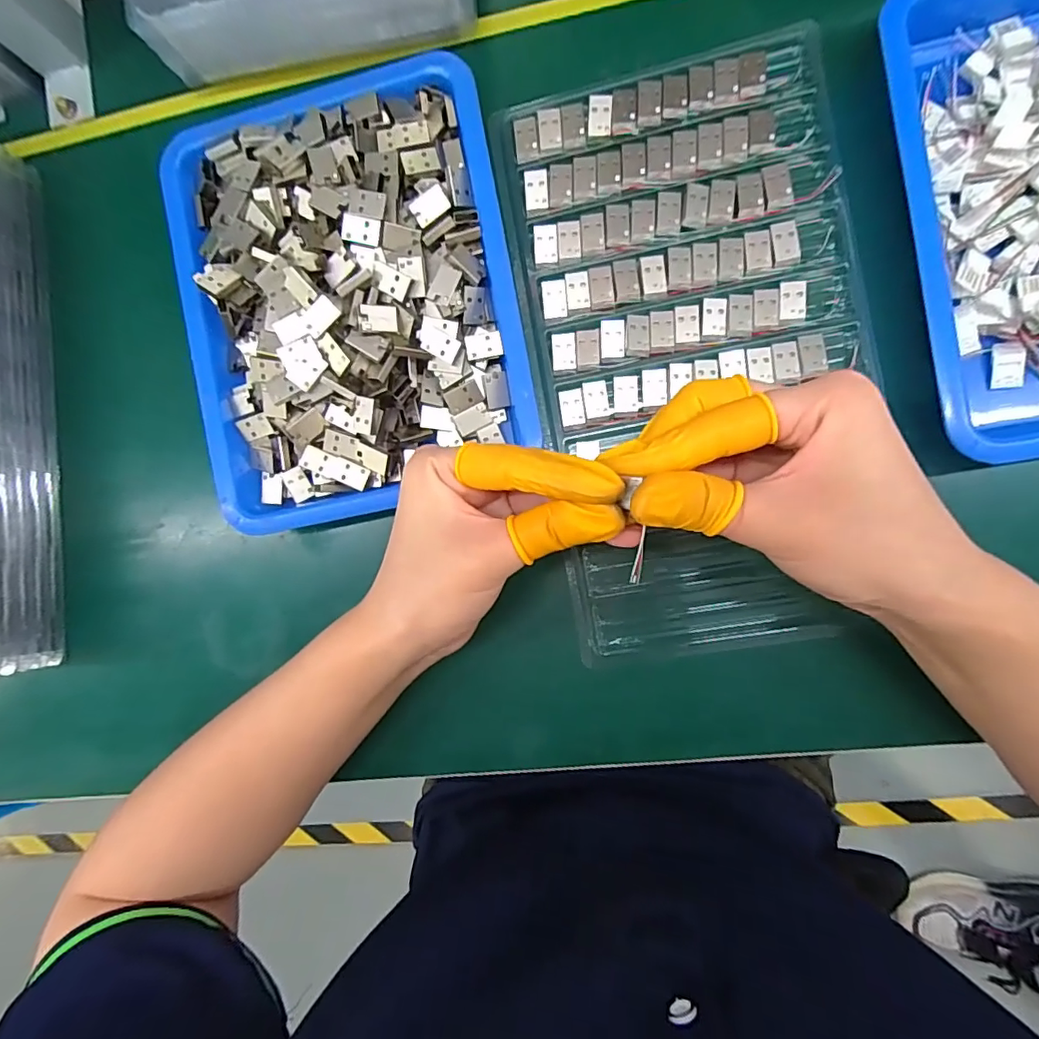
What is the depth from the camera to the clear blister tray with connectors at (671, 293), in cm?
26.1
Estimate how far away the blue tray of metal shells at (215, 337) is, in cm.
26.6
